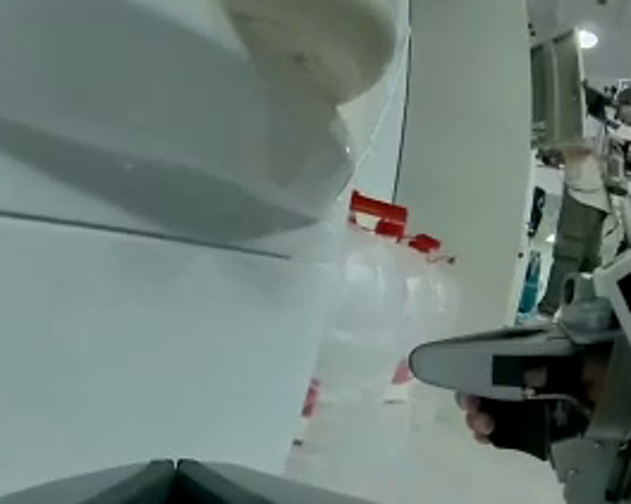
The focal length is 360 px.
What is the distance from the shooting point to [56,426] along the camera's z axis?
0.081m

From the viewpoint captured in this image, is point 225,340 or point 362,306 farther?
point 362,306

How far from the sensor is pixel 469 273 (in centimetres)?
118.8

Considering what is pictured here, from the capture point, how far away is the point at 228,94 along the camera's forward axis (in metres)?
0.092

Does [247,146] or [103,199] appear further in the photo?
[247,146]

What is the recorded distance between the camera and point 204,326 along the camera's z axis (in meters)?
0.137

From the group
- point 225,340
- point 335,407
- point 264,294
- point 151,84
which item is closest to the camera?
point 151,84

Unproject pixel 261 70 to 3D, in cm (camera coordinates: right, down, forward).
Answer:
(-1.2, -4.9, 9.3)

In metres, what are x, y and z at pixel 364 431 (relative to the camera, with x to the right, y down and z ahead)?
(0.091, 0.281, 0.568)

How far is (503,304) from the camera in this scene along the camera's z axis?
1.139 meters

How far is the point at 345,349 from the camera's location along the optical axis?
491 mm

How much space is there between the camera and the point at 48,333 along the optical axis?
0.077 m

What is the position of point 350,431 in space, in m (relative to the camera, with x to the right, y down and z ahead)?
(0.064, 0.264, 0.532)

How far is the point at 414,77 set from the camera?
1334mm

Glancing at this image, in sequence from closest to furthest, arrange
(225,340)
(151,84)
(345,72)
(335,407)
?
(151,84) → (345,72) → (225,340) → (335,407)

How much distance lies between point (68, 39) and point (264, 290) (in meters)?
0.134

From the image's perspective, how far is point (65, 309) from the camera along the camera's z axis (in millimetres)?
81

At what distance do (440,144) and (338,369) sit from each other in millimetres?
1018

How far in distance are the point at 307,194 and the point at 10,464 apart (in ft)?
0.504

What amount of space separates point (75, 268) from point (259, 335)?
107 mm

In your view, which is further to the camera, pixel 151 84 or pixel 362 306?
pixel 362 306

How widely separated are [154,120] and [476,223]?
1.244 metres

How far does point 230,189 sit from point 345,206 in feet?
0.468
